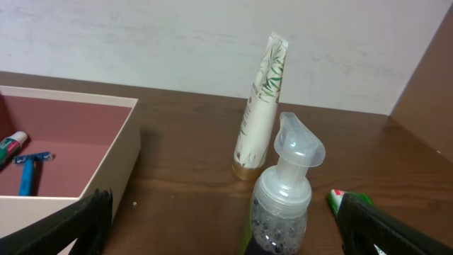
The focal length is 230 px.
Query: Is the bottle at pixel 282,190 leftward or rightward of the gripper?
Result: Should be right.
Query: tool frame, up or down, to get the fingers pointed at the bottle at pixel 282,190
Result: For pointing at the bottle at pixel 282,190, the required vertical shift in the gripper's frame is down.
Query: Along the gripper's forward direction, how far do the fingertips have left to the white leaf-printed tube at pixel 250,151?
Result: That'd be 211 millimeters.
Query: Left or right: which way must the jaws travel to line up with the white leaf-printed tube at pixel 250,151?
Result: Right, I think.
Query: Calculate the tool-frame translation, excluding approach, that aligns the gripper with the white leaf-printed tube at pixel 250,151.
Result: Move 36 millimeters to the right and 96 millimeters down.
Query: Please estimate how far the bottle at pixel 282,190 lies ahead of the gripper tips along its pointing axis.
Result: I'd say 60 millimeters.
